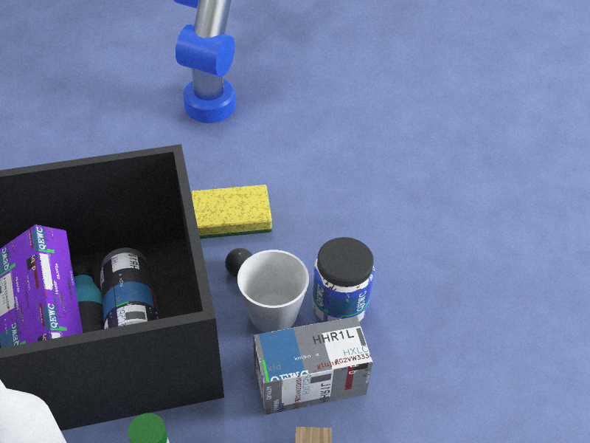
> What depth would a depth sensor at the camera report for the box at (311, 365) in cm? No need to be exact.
approximately 82 centimeters
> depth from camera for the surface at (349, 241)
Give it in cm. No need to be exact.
approximately 90 centimeters
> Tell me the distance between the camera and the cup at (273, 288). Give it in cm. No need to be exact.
approximately 96 centimeters
